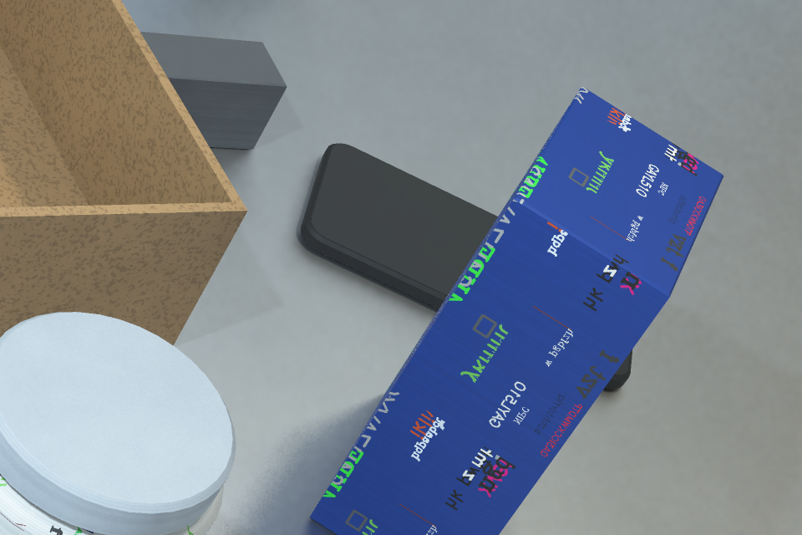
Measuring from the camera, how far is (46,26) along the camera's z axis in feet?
3.148

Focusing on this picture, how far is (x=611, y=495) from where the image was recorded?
0.959 meters

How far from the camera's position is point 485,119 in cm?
112.6

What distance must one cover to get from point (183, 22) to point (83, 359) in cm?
40.0

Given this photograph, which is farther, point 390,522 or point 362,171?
point 362,171

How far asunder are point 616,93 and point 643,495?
0.976ft

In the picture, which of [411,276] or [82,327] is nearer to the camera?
[82,327]

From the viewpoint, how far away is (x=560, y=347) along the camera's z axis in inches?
31.30

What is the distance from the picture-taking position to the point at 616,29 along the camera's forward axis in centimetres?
125.0

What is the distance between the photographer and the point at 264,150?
102.6 centimetres

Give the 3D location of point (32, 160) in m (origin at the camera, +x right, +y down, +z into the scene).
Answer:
(-0.150, -0.044, 0.943)

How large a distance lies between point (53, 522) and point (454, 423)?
20.0 centimetres

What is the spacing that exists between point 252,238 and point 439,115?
0.551ft

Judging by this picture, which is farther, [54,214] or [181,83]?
[181,83]

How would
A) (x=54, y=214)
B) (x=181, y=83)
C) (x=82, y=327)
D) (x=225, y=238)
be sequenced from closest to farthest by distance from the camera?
(x=82, y=327)
(x=54, y=214)
(x=225, y=238)
(x=181, y=83)

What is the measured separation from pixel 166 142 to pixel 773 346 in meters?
0.344

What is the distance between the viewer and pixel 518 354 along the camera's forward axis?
0.802 meters

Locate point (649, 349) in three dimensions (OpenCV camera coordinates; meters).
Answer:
(0.112, 0.037, 1.047)

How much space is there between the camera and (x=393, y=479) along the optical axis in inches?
33.31

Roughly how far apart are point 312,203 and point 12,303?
19.8cm

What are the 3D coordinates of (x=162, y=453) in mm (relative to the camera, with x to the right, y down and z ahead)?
(-70, 55, 681)

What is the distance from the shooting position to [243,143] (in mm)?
1015

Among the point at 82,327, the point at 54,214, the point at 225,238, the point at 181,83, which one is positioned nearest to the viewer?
the point at 82,327
